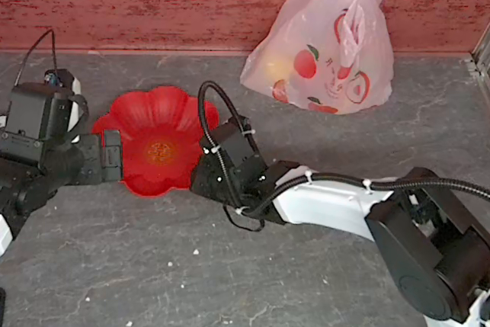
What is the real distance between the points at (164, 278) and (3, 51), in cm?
65.5
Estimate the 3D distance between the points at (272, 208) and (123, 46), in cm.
66.9
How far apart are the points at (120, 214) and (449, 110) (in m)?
0.702
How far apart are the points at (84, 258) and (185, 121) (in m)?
0.329
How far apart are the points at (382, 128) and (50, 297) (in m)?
0.702
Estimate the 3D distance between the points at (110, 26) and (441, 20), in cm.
72.7
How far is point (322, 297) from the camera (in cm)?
89.2
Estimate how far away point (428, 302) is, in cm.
54.9
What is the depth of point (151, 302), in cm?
88.9
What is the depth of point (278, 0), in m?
1.157
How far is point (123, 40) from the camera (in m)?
1.251
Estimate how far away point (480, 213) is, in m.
0.998
